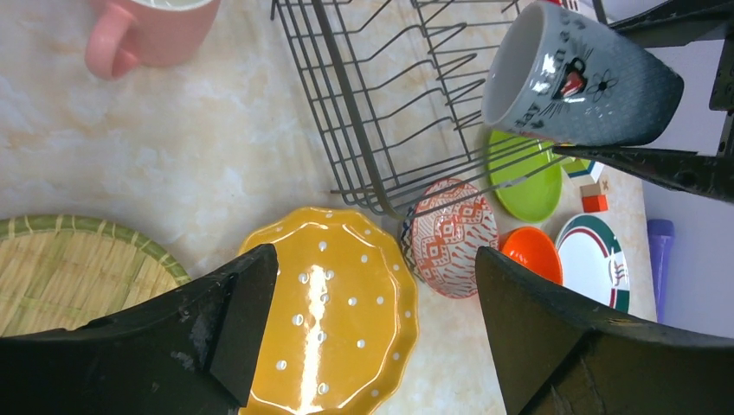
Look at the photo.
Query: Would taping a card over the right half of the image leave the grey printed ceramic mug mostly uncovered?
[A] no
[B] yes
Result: A
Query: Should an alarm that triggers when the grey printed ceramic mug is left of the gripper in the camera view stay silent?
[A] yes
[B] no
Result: A
